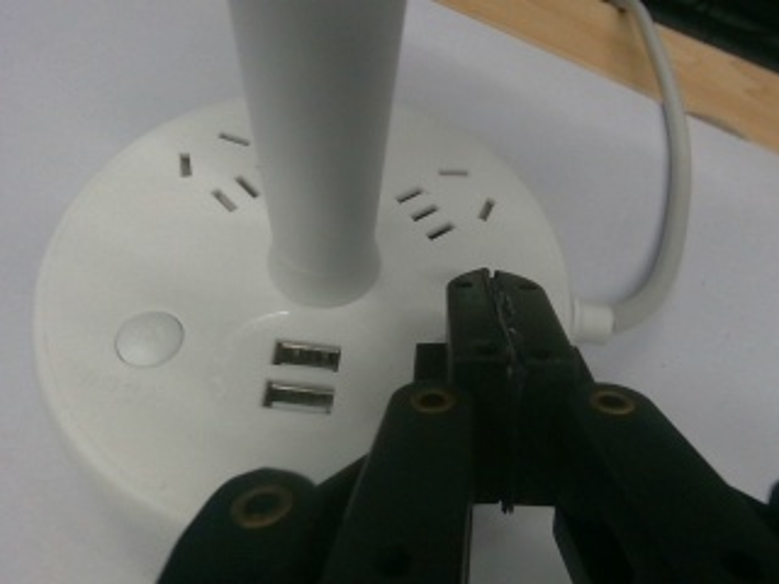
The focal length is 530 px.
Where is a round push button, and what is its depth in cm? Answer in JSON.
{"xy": [149, 337], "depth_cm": 10.3}
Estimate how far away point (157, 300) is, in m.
0.107
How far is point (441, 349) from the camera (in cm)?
10.1
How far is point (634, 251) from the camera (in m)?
0.175
